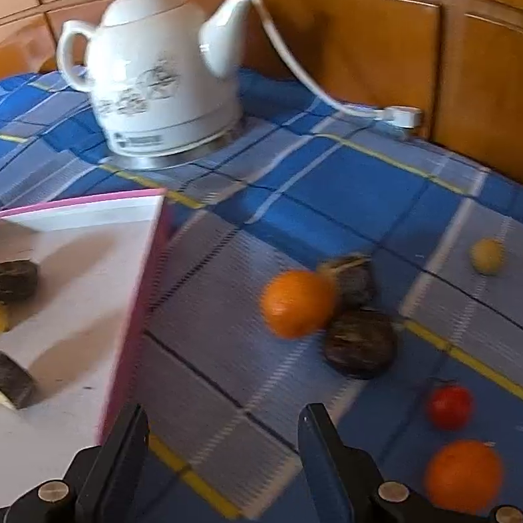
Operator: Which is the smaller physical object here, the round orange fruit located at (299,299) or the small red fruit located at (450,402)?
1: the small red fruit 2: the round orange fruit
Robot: 1: the small red fruit
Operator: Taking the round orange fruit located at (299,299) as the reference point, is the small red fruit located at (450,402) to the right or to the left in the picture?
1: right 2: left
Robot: 1: right
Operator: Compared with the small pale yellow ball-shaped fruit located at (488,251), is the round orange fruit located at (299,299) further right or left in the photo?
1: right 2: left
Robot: 2: left
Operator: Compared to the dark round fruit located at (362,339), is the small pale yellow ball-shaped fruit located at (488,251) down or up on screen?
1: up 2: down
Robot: 1: up
